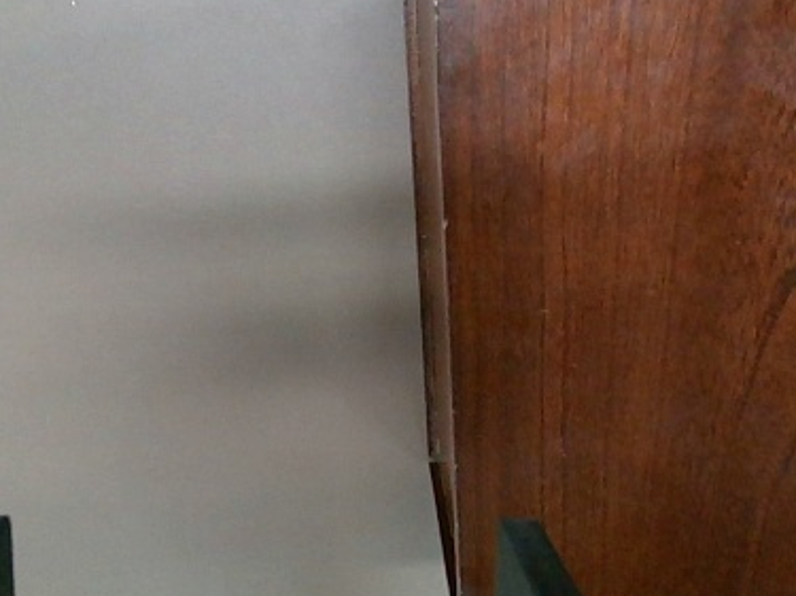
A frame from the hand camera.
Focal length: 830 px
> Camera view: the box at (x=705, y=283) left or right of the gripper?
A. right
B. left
A
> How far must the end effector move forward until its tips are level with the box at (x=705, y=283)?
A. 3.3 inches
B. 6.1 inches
B
